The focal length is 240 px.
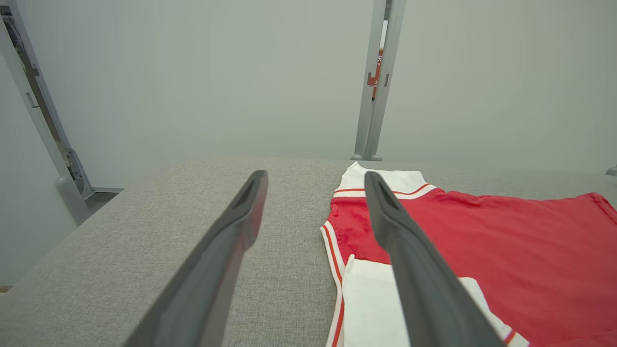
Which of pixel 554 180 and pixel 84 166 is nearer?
pixel 554 180

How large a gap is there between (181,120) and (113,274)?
2.002 feet

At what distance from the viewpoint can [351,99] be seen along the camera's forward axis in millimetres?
714

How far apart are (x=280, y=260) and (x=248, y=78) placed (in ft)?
1.915

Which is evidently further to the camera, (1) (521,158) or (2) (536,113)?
(1) (521,158)

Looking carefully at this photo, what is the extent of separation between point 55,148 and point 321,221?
2.451ft

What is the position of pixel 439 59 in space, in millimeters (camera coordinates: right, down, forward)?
(374, -304, 663)

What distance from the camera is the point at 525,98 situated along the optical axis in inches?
28.05

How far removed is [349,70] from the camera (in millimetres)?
676

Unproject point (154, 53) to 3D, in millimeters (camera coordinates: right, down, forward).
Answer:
(-440, -317, 649)

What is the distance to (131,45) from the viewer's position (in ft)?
2.088

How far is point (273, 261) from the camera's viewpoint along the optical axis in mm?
244

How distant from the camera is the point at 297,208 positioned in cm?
31.8

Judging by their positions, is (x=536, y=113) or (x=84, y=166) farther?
(x=84, y=166)

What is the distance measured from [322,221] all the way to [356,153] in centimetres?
53.9

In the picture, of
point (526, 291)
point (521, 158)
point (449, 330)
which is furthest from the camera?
point (521, 158)

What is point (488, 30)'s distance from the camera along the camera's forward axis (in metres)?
0.625

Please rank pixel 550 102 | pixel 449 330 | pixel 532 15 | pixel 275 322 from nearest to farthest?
pixel 449 330 → pixel 275 322 → pixel 532 15 → pixel 550 102

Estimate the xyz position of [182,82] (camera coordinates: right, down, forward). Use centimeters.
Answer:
(-37.7, -24.7, 68.7)

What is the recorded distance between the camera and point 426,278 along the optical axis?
0.198 ft

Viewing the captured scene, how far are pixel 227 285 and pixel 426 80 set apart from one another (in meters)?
0.781

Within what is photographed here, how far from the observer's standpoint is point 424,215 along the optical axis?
11.90 inches

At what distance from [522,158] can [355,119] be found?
0.628m
